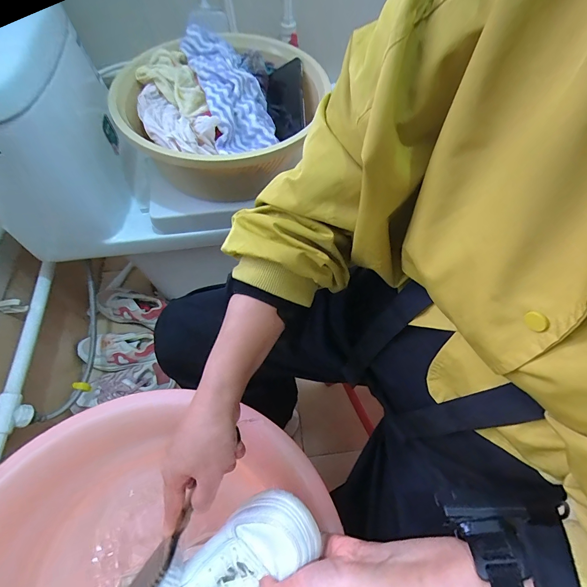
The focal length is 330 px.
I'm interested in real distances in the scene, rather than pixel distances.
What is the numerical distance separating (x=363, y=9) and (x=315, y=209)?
1160 mm

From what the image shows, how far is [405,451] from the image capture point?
41.0cm

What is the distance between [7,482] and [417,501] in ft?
1.42

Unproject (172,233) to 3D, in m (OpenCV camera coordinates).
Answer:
(-0.227, -0.112, 0.624)

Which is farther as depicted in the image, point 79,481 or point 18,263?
point 18,263

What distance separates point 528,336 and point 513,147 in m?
0.11

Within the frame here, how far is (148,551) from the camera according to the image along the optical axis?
16.44 inches

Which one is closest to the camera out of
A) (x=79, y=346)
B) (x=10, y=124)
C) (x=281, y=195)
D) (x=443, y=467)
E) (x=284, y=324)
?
(x=281, y=195)

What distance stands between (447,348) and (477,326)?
0.270 feet

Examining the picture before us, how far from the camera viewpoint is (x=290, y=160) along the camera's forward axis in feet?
1.87

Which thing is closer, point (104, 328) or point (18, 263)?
point (18, 263)

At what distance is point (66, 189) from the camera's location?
1.915 feet

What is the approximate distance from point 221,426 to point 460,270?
226mm

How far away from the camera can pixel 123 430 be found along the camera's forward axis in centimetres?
40.9

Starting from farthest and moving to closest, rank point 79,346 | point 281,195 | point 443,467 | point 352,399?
point 79,346
point 352,399
point 443,467
point 281,195

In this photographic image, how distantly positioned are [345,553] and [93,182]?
2.277 feet

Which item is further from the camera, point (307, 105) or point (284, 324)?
point (307, 105)

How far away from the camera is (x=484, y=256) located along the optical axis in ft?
0.66

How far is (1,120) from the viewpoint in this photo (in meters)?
0.41

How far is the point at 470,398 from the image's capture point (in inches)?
11.75

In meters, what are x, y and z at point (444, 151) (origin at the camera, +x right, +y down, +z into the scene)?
(0.094, -0.088, 0.206)

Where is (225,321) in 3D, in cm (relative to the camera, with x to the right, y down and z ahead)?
(-6.3, 2.6, 30.9)

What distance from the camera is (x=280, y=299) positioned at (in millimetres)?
309
